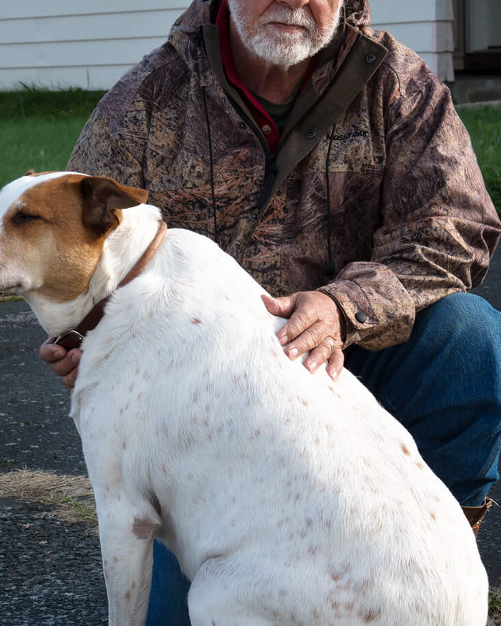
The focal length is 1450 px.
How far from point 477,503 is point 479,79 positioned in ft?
29.0

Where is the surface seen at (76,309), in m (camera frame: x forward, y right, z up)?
(2.79, -0.33, 0.01)

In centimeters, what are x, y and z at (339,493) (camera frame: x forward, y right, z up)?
(249, 15, -31)

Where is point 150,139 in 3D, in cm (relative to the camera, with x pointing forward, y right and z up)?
(326, -23, 39)

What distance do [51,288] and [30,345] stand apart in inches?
121

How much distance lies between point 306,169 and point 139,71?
0.46 meters

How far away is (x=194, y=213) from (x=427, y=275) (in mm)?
550

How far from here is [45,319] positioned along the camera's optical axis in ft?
9.23

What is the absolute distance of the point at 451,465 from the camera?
305 centimetres

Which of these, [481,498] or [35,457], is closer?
[481,498]

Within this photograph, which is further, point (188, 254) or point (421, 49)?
point (421, 49)

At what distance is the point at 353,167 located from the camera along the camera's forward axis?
316 centimetres

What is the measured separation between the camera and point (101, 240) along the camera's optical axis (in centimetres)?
274

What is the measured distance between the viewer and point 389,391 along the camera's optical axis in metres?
3.12

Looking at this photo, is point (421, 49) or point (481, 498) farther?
point (421, 49)

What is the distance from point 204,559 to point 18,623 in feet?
2.56

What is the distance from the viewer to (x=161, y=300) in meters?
2.71

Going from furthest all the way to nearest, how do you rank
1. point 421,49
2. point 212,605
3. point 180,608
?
point 421,49
point 180,608
point 212,605

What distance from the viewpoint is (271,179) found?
3.17 meters

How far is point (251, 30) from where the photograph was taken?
10.3 ft

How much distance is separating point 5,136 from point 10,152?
127 centimetres

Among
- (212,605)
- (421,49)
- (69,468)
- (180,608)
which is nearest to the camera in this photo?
(212,605)

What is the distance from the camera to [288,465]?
2.52 metres
